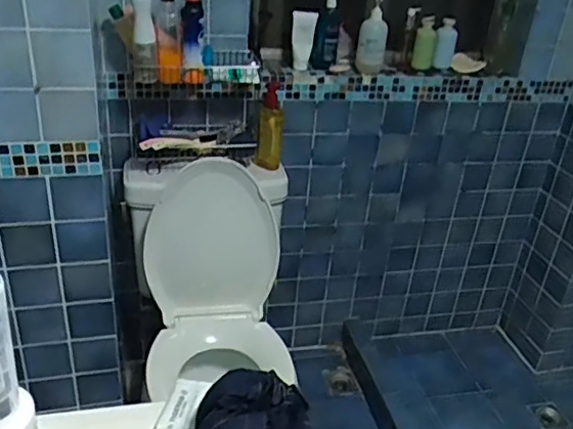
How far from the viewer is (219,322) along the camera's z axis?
1554mm

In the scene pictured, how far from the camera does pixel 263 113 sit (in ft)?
5.05

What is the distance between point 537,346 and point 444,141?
2.721 feet

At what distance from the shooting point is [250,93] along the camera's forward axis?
5.156ft

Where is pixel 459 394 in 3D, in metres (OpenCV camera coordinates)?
(0.558, 0.579, 1.889)

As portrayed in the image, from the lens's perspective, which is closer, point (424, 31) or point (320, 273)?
point (424, 31)

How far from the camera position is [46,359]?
132.5cm

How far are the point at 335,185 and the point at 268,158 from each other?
28.0cm

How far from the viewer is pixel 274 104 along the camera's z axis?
4.948ft

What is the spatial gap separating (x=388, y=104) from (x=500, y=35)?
39.5cm

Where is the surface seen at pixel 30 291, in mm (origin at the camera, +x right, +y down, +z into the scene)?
(-534, 160, 1236)

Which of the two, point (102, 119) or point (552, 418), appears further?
point (552, 418)

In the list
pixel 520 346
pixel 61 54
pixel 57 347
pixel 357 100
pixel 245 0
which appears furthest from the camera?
pixel 520 346

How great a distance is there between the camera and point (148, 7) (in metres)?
1.31

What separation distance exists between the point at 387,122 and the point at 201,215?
0.62 m

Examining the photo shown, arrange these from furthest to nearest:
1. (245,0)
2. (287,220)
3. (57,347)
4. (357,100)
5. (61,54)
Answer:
(287,220) > (357,100) > (245,0) > (57,347) > (61,54)

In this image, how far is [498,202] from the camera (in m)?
1.91

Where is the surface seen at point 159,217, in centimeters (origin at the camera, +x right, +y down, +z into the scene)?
(-31.0, 0.8, 144.7)

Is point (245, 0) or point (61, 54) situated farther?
point (245, 0)

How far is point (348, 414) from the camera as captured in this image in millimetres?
1857

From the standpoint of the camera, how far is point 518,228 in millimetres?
1946

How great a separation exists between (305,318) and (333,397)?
0.892 ft

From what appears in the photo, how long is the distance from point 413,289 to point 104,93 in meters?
1.20
